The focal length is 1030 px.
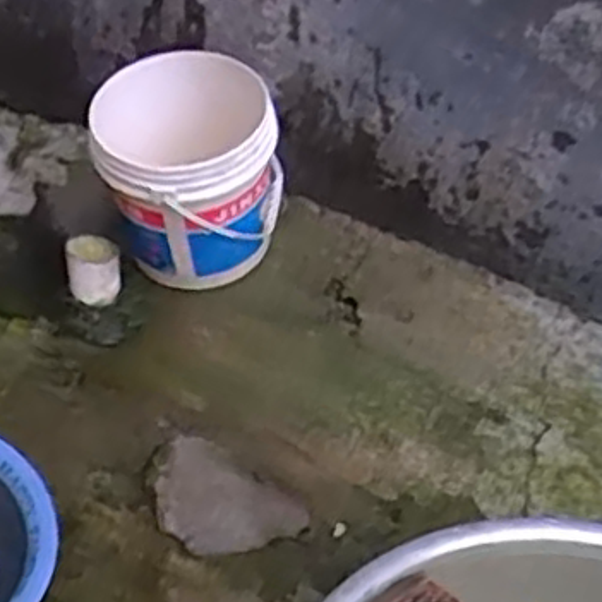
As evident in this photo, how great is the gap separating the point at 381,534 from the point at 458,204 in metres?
0.505

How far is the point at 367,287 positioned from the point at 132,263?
0.357 meters

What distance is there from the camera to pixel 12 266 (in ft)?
5.324

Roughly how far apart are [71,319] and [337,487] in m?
0.485

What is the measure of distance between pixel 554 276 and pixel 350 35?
0.445 m

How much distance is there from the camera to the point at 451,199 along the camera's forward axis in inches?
59.49

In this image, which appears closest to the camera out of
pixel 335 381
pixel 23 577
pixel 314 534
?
pixel 23 577

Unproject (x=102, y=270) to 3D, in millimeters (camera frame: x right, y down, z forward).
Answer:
(-286, -43, 1476)

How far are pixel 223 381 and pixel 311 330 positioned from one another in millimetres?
161

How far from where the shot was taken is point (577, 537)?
1.083 meters

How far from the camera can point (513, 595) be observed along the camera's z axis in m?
1.070

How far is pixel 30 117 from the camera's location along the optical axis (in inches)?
72.27

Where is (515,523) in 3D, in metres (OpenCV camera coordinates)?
(0.227, 0.237, 1.085)

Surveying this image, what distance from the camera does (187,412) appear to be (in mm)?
1395

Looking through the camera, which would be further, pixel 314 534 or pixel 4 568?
pixel 314 534

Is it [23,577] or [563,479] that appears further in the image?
[563,479]

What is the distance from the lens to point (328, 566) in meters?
1.211

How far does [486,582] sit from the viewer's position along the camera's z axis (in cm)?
106.6

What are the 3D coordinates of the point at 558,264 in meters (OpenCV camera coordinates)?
(0.363, -0.049, 1.481)

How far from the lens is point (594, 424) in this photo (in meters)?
1.412

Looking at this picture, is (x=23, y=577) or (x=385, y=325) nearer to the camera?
(x=23, y=577)

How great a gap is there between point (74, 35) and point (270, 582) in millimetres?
966

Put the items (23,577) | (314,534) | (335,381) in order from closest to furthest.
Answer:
(23,577)
(314,534)
(335,381)
